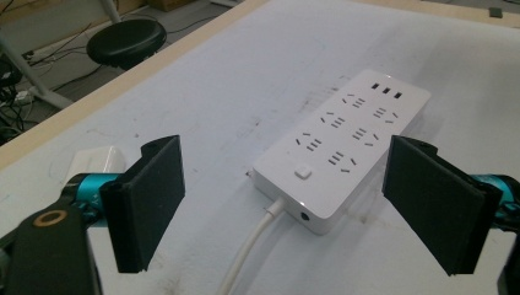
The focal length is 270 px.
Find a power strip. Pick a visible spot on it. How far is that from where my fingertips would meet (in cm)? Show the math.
Where the fingertips would meet: at (282, 165), depth ≈ 11.4 cm
Power strip: at (310, 170), depth ≈ 24.3 cm
Ahead = object depth - fingertip depth = 24.3 - 11.4 = 12.9 cm
Right of the fingertips ≈ 3.7 cm
Down from the fingertips ≈ 1.3 cm
Straight-line distance = √(ahead² + right² + down²) = √(12.9² + 3.7² + 1.3²) = 13.5 cm
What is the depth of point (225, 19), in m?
0.56
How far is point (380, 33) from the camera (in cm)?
46.8
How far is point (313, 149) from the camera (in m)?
0.26
